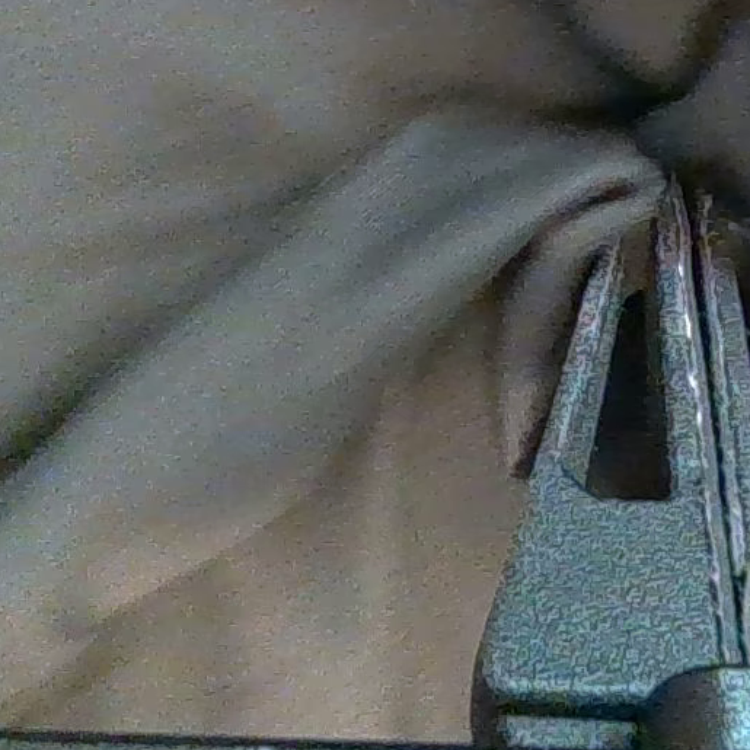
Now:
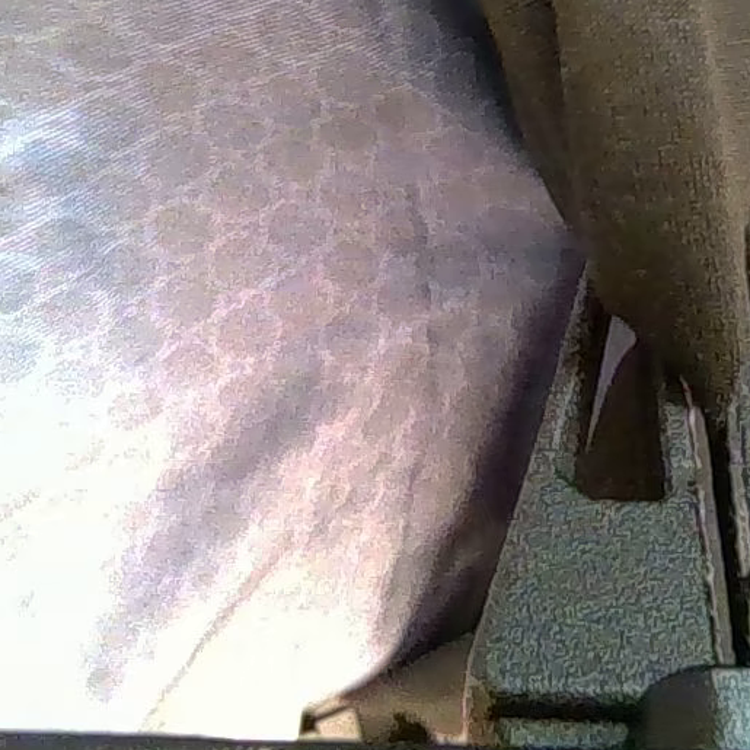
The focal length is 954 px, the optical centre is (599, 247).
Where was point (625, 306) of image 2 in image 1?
on the gripper
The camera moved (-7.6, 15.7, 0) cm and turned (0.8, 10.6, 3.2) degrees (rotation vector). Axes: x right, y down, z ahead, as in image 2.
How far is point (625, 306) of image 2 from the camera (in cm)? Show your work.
Match in image 1: it moves with the camera, so can't triangulate
Depth by eye ≈ 10.4 cm
